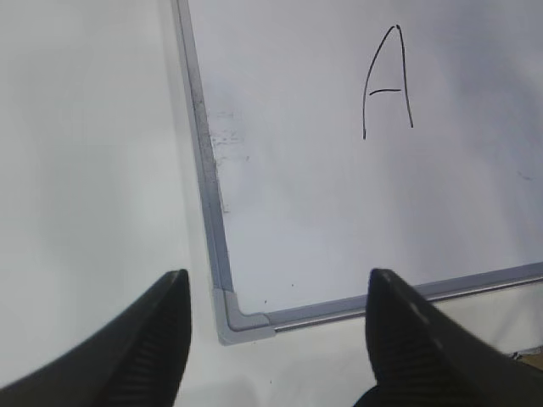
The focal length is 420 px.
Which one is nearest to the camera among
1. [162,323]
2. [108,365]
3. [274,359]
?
[108,365]

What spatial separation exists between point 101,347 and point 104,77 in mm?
385

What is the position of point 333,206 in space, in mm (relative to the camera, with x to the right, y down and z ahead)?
(57, 16, 387)

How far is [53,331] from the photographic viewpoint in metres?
0.343

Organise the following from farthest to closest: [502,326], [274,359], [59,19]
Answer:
[59,19], [502,326], [274,359]

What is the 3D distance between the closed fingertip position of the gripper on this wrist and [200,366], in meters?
0.259

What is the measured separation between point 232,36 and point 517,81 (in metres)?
0.303

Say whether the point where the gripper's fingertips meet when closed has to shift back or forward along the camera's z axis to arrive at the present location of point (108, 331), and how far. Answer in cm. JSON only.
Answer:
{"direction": "back", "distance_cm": 3.6}

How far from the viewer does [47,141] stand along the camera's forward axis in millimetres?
389

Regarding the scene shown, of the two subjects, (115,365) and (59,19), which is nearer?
(115,365)

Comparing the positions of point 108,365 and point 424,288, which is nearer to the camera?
point 108,365

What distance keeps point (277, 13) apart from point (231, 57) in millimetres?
72

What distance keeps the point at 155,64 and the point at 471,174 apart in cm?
33.0

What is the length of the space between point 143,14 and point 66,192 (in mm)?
199

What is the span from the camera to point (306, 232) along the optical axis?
37.7 centimetres

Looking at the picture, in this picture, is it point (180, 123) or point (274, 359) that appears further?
point (180, 123)

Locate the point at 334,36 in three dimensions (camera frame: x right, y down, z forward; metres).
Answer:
(0.066, -0.160, 0.439)

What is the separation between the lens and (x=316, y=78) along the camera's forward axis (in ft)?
1.388

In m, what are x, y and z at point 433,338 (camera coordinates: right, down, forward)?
(0.031, 0.029, 0.081)

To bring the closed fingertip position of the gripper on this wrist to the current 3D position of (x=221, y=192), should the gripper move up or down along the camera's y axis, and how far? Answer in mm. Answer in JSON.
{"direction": "up", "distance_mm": 30}

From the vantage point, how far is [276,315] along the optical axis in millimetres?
354

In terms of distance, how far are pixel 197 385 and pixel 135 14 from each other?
0.361 metres

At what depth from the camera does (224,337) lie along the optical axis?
0.341m

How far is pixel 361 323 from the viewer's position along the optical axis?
14.54 inches

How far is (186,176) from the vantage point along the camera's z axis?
391 millimetres

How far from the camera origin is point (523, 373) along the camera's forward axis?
0.228ft

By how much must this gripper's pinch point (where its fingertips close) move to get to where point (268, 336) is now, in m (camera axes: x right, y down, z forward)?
(-0.005, 0.089, 0.225)
